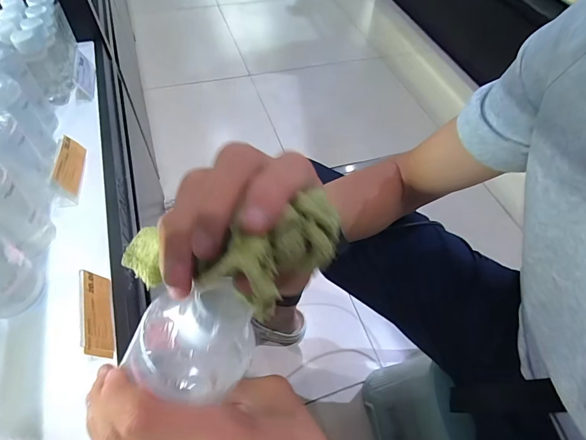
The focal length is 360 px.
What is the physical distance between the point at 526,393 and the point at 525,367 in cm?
3.4

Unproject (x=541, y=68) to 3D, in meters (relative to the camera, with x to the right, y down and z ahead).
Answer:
(0.180, -0.109, 0.260)

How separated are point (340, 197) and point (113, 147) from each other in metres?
0.395

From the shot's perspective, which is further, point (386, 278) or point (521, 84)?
point (386, 278)

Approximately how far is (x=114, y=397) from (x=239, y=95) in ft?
4.318

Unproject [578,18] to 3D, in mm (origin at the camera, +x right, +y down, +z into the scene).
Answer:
(186, -131, 234)

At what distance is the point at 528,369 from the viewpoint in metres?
0.407

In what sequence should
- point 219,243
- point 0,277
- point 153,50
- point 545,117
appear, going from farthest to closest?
point 153,50
point 0,277
point 545,117
point 219,243

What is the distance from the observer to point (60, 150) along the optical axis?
462mm

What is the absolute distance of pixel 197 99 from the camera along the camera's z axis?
4.423ft

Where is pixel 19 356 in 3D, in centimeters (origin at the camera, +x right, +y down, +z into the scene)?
(-27.1, 13.4, 35.2)

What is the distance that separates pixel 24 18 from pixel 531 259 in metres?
0.707

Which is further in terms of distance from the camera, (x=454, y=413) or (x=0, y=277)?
(x=454, y=413)

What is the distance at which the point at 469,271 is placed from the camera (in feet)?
1.590

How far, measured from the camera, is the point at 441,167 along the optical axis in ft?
1.150

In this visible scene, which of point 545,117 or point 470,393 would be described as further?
point 470,393

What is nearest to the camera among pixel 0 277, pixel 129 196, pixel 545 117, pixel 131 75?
pixel 545 117

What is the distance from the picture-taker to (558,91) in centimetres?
24.4

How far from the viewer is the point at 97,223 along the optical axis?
0.444 meters

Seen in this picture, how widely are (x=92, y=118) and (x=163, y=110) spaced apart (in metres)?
0.815

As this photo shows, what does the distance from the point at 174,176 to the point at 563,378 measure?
124.3cm

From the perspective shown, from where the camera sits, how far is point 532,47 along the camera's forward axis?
27.2 centimetres

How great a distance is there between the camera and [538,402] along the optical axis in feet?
1.241
